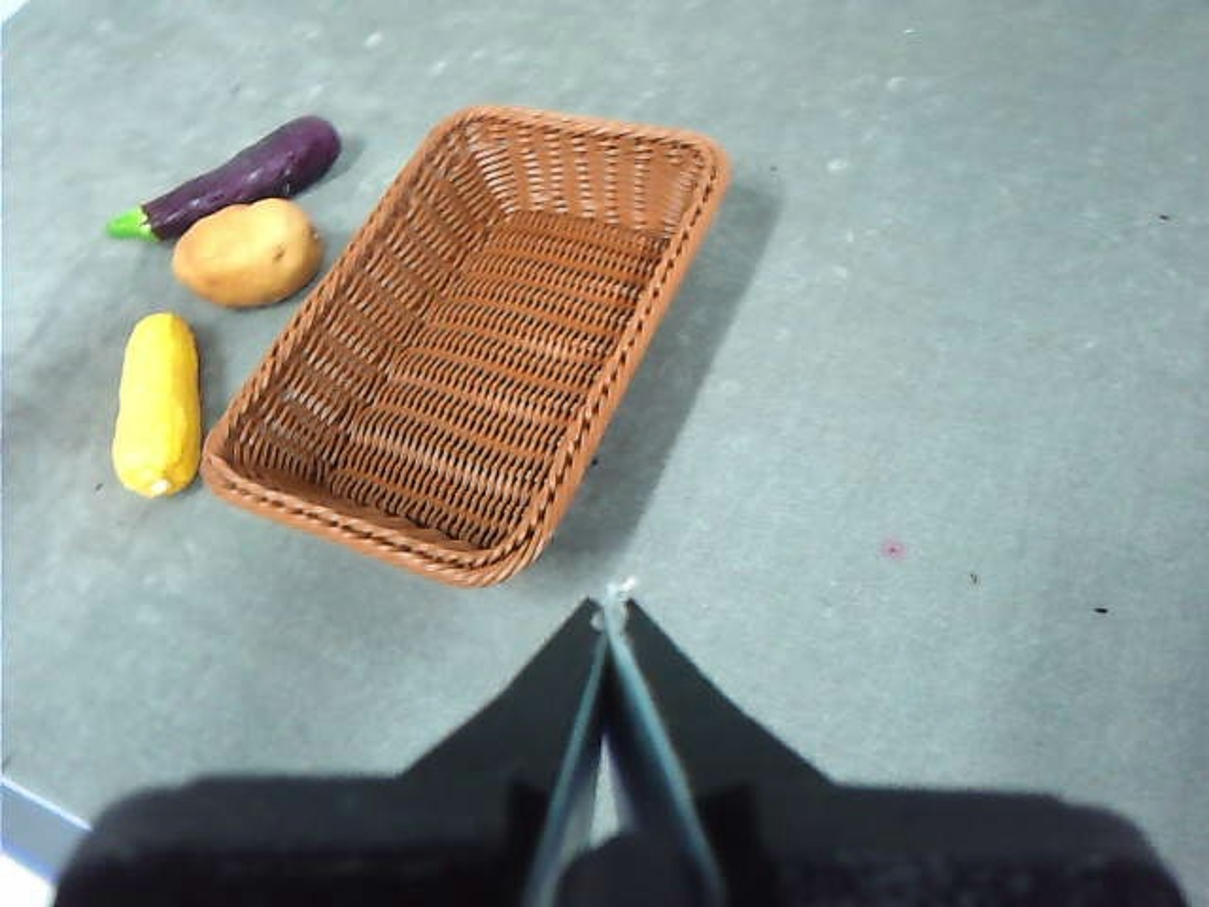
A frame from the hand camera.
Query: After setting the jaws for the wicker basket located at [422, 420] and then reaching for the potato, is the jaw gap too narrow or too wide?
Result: Too wide
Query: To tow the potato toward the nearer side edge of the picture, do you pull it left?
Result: Yes
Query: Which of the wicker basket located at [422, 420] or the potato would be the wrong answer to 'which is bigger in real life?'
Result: The potato
